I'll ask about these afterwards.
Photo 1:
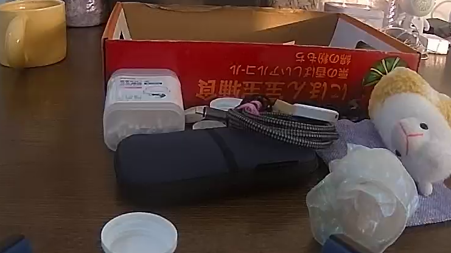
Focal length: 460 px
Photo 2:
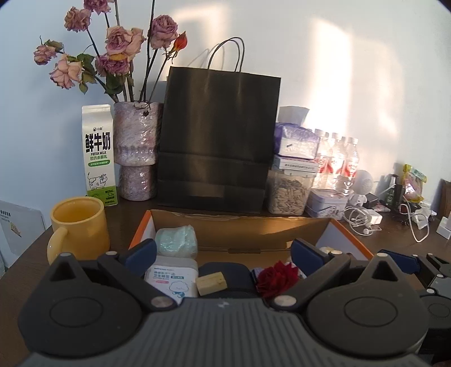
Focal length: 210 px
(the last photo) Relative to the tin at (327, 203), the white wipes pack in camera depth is closer.
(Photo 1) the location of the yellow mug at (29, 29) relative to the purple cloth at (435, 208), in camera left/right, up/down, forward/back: 36.4 centimetres left, 17.7 centimetres up and 24.9 centimetres forward
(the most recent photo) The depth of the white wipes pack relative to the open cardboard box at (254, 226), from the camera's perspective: closer.
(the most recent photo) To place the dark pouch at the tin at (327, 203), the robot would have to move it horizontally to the right in the image.
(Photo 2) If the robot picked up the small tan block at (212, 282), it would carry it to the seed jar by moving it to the right in the frame.
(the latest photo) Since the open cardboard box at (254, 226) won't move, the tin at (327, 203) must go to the left in the image to meet it.
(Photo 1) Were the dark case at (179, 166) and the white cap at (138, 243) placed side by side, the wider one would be the dark case.
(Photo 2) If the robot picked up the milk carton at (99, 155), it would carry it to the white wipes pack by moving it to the right in the frame.
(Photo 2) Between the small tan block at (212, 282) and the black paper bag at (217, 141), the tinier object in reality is the small tan block.
